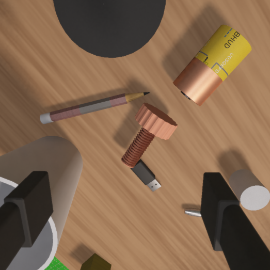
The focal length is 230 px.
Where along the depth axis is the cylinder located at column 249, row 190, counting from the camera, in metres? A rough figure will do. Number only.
0.22
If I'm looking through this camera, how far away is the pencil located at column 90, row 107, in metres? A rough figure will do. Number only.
0.23
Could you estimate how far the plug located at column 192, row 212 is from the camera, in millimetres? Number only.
260
